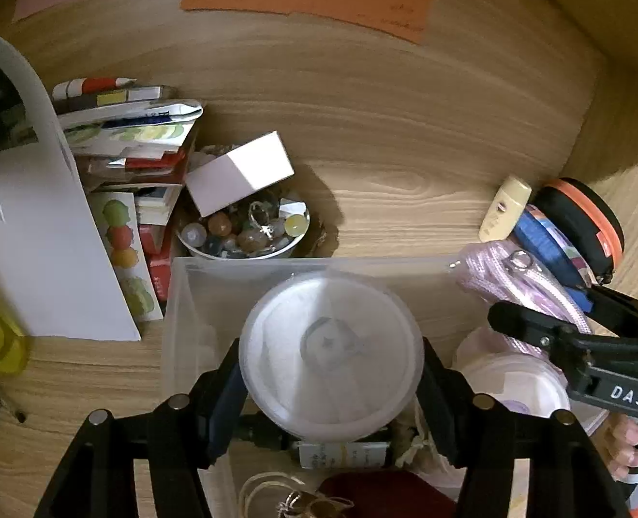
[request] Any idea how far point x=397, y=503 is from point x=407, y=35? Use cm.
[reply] About 32.7cm
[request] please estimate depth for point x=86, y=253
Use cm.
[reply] About 13.2cm
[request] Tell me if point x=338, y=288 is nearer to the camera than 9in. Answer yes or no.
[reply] Yes
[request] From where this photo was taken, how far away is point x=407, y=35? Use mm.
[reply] About 200mm
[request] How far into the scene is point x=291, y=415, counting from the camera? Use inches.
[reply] About 3.2in
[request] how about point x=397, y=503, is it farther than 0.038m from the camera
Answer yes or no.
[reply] Yes
